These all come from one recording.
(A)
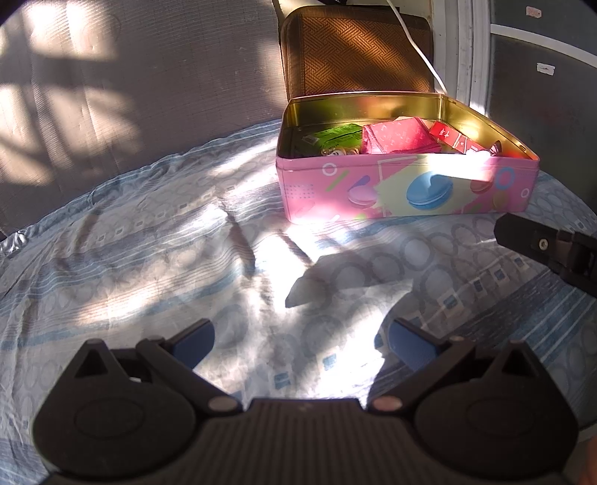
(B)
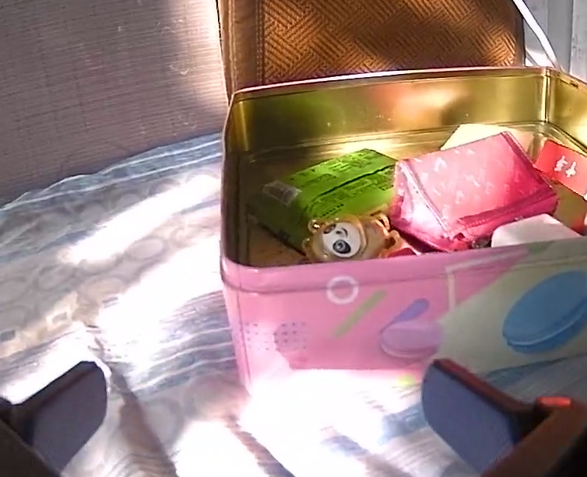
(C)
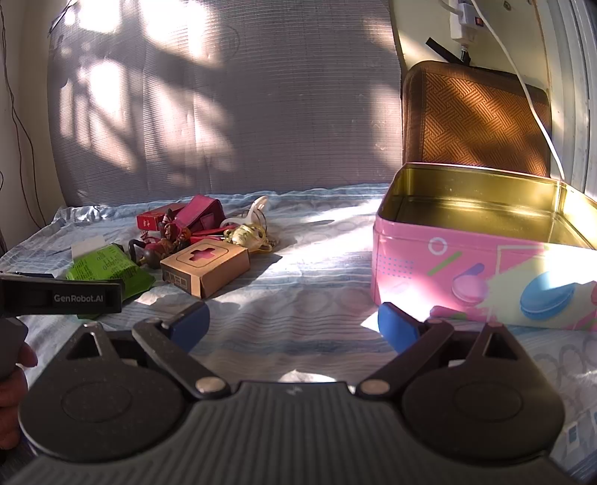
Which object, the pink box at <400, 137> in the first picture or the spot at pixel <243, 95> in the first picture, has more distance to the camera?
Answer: spot at pixel <243, 95> in the first picture
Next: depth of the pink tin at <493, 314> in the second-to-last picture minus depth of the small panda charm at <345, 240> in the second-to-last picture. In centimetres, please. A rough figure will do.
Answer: -8
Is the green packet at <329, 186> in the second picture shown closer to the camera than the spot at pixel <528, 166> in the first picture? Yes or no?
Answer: no
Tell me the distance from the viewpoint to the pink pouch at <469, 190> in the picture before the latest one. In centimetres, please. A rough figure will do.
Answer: 36
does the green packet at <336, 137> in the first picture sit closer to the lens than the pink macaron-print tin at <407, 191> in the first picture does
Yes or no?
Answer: no
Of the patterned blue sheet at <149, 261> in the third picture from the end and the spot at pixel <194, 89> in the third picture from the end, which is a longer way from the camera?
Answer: spot at pixel <194, 89> in the third picture from the end
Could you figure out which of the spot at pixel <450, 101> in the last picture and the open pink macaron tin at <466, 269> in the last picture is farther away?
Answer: spot at pixel <450, 101> in the last picture
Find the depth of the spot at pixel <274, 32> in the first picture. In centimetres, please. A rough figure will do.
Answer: 37
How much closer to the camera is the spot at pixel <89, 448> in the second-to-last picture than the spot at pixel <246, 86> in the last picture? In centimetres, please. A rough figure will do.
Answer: 18
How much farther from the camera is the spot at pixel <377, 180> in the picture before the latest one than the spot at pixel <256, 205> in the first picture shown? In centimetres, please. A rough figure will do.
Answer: 9
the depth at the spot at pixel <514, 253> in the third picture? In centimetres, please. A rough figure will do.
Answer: 14
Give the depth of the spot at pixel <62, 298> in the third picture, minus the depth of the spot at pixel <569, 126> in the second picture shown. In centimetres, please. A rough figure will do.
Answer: -37
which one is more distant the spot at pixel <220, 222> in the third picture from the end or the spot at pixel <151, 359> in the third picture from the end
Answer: spot at pixel <220, 222> in the third picture from the end
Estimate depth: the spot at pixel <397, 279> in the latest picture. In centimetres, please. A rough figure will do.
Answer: 19
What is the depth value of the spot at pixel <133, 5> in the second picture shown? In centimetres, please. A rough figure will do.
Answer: 44
